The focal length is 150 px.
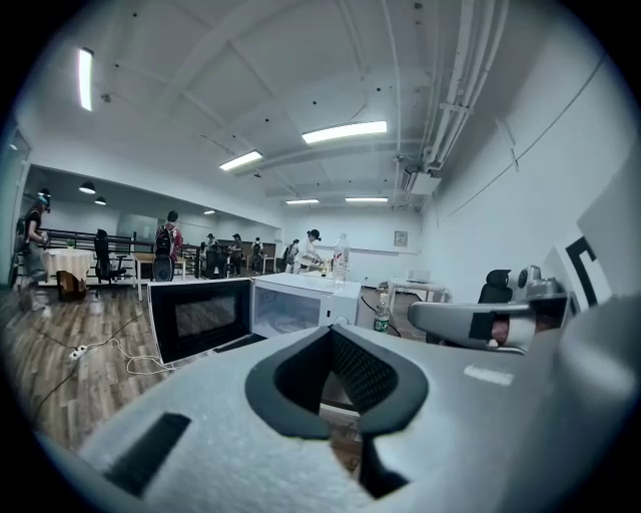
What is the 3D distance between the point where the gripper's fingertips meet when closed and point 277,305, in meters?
0.739

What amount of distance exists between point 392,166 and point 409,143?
38.34 inches

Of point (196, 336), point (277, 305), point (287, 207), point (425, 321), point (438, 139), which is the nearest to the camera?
point (425, 321)

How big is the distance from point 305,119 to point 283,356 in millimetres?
3590

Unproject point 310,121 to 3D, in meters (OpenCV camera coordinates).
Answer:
(-0.252, -2.652, 2.421)

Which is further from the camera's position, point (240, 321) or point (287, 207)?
point (287, 207)

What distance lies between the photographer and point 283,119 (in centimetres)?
238.9

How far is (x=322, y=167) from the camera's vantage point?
12.682ft

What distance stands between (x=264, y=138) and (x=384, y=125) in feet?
9.188

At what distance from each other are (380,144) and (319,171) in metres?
1.909

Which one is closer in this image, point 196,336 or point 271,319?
point 196,336

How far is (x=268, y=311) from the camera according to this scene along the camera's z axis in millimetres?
699

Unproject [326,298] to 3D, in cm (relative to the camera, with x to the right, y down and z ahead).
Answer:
(0.8, 14.3, 49.0)

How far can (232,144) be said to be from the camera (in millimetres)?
3011

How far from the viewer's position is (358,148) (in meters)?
2.871

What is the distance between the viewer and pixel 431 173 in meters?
2.426

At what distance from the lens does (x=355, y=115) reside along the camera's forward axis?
7.016 ft

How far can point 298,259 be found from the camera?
280.6 cm

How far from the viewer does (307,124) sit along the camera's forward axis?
2500 millimetres

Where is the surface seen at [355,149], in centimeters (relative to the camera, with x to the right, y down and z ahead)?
(69.1, -232.3, 290.2)

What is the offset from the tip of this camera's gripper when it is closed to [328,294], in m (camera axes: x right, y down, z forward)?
(0.006, 0.076, 0.379)

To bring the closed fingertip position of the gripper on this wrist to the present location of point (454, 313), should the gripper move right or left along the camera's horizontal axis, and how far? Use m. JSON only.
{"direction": "right", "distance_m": 0.102}

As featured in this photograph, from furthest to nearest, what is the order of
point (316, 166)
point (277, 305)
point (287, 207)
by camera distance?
point (287, 207)
point (316, 166)
point (277, 305)

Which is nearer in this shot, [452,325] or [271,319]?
[452,325]

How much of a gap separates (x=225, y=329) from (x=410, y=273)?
3.162m

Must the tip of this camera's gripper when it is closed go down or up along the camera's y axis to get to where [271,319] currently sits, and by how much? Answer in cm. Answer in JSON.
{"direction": "down", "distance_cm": 25.0}

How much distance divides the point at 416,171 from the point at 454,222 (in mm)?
1264
